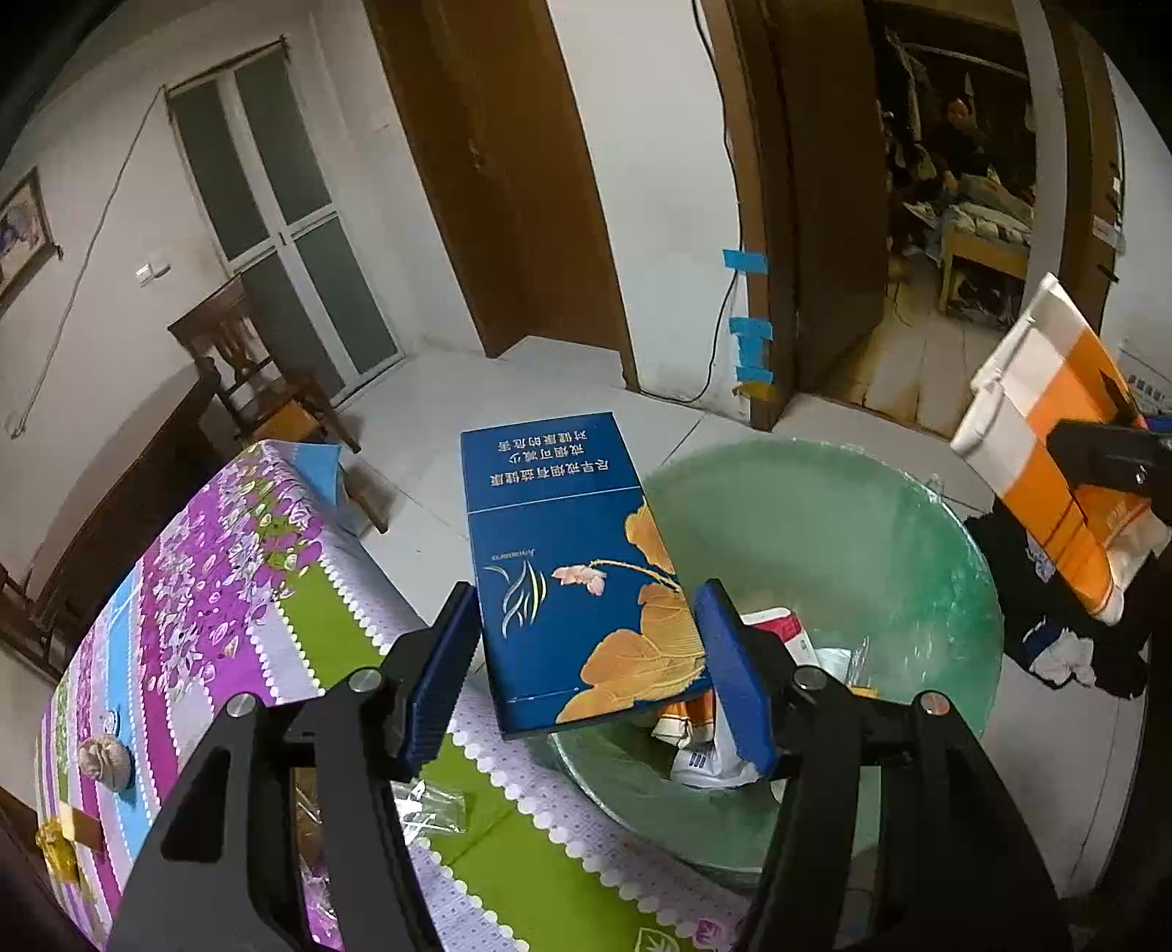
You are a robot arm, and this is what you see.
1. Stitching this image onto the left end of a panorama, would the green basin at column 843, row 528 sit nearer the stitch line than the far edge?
Yes.
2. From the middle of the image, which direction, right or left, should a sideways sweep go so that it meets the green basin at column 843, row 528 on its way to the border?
Right.
